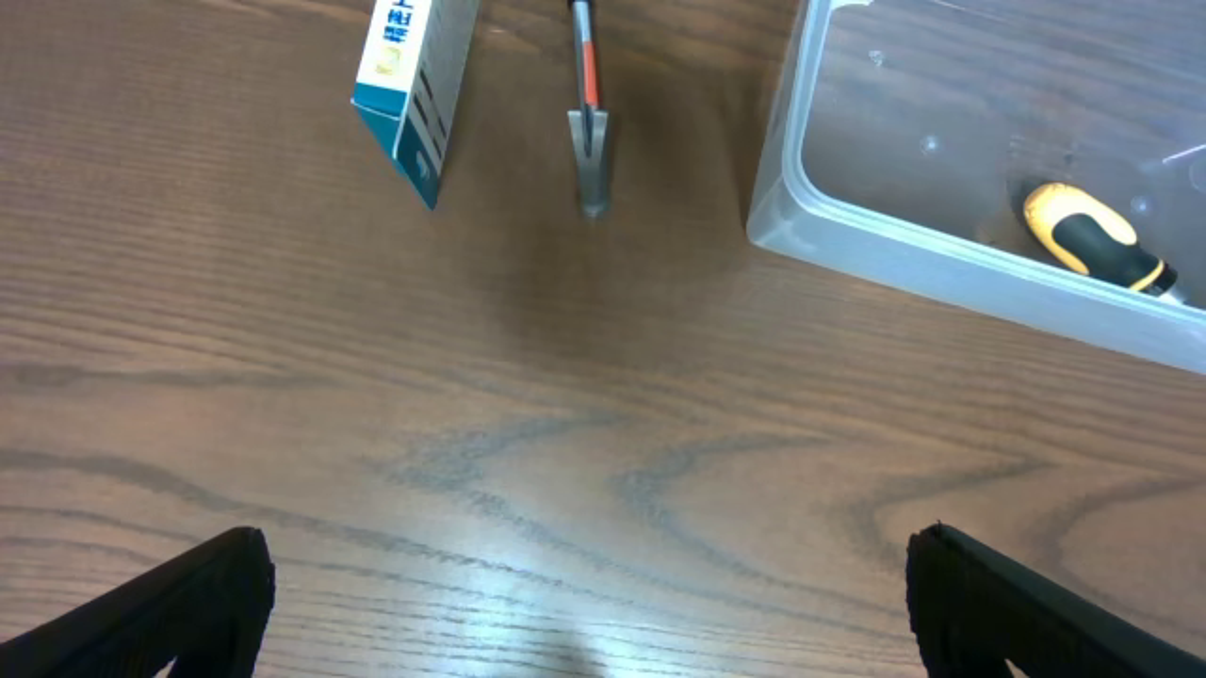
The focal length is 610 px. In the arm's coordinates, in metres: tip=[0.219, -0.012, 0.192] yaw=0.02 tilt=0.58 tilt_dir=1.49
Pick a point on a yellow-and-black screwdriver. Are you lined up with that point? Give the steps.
Yellow-and-black screwdriver: at (1086, 234)
Going straight down, the gripper lands at: (576, 460)
Error right in the image ≈ 0.246 m
Error up in the image ≈ 0.112 m
Image right, in the arm's axes = (cos(yaw), sin(yaw)) = (cos(0.02), sin(0.02)) = (1.000, 0.020)
Image up, in the arm's axes = (-sin(yaw), cos(yaw)) = (-0.020, 1.000)
Move = error right * image right + error up * image up = 0.246 * (1.000, 0.020) + 0.112 * (-0.020, 1.000) = (0.244, 0.117) m
Target = tip + move = (0.219, -0.012) + (0.244, 0.117) = (0.463, 0.105) m
Distance to move = sqrt(0.244^2 + 0.117^2) = 0.271 m
Lined up (within 0.02 m)? 0.271 >= 0.02, so no
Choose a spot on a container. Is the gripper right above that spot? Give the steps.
Container: at (956, 102)
Going straight down, the gripper lands at: (576, 460)
Error right in the image ≈ 0.201 m
Error up in the image ≈ 0.191 m
Image right, in the arm's axes = (cos(yaw), sin(yaw)) = (cos(0.02), sin(0.02)) = (1.000, 0.020)
Image up, in the arm's axes = (-sin(yaw), cos(yaw)) = (-0.020, 1.000)
Move = error right * image right + error up * image up = 0.201 * (1.000, 0.020) + 0.191 * (-0.020, 1.000) = (0.197, 0.195) m
Target = tip + move = (0.219, -0.012) + (0.197, 0.195) = (0.416, 0.183) m
Distance to move = sqrt(0.197^2 + 0.195^2) = 0.277 m
Lined up (within 0.02 m)? 0.277 >= 0.02, so no
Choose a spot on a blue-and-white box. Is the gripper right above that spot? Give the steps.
Blue-and-white box: at (421, 29)
Going straight down, the gripper lands at: (576, 460)
Error right in the image ≈ -0.065 m
Error up in the image ≈ 0.170 m
Image right, in the arm's axes = (cos(yaw), sin(yaw)) = (cos(0.02), sin(0.02)) = (1.000, 0.020)
Image up, in the arm's axes = (-sin(yaw), cos(yaw)) = (-0.020, 1.000)
Move = error right * image right + error up * image up = -0.065 * (1.000, 0.020) + 0.170 * (-0.020, 1.000) = (-0.068, 0.169) m
Target = tip + move = (0.219, -0.012) + (-0.068, 0.169) = (0.151, 0.157) m
Distance to move = sqrt((-0.068)^2 + 0.169^2) = 0.182 m
Lined up (within 0.02 m)? 0.182 >= 0.02, so no
